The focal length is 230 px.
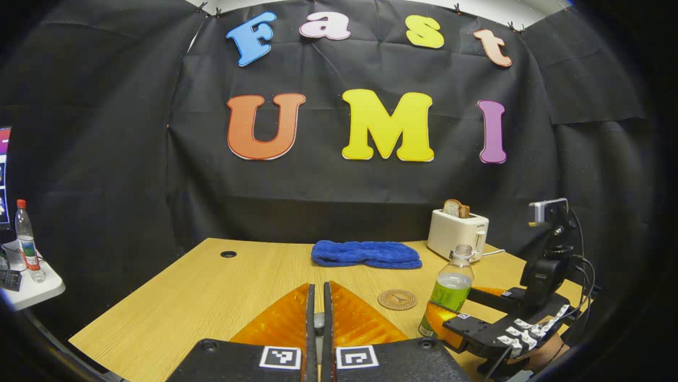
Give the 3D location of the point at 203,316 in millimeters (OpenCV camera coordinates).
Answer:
(-248, 272, 317)

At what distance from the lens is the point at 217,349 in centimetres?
5.7

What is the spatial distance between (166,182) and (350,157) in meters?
0.738

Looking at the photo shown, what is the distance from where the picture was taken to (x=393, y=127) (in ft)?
2.587

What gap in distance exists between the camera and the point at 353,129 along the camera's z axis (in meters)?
0.795

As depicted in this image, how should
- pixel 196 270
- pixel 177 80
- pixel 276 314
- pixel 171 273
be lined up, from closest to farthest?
pixel 276 314 < pixel 171 273 < pixel 196 270 < pixel 177 80

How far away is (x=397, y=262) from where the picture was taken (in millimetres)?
628

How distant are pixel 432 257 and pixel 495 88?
33.55 inches

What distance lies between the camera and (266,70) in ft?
2.613

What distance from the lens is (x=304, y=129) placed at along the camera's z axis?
0.799 metres

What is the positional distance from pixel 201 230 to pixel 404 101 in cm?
98.6

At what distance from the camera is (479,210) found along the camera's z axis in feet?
2.611

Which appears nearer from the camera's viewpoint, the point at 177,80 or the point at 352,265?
the point at 352,265

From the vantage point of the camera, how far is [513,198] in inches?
30.79

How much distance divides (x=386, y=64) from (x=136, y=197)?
113.1cm

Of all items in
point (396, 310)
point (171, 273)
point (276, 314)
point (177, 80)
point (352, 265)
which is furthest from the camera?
point (177, 80)

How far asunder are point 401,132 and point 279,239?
0.630 m

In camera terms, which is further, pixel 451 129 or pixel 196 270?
pixel 451 129

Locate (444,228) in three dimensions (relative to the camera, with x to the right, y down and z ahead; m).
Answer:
(0.340, 0.134, 0.675)

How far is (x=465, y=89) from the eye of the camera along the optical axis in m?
0.767

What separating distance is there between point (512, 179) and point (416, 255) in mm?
592

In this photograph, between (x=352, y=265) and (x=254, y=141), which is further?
(x=254, y=141)

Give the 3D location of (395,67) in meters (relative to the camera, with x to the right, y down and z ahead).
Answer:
(0.240, -0.556, 0.783)
